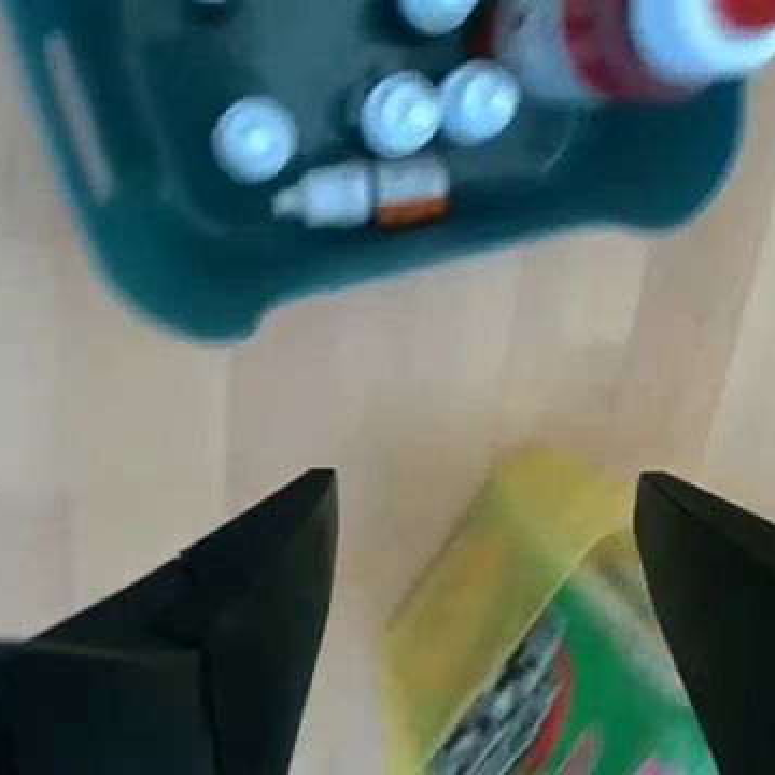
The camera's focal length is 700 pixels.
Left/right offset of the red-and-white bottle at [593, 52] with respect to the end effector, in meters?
Right by 0.024m.
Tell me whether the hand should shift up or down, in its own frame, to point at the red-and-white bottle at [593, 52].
Up.
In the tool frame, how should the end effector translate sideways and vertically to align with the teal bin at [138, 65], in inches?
Left by 3.4in, then up by 2.7in.
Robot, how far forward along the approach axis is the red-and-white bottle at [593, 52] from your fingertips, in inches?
2.6in.
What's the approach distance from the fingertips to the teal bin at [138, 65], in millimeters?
103mm.
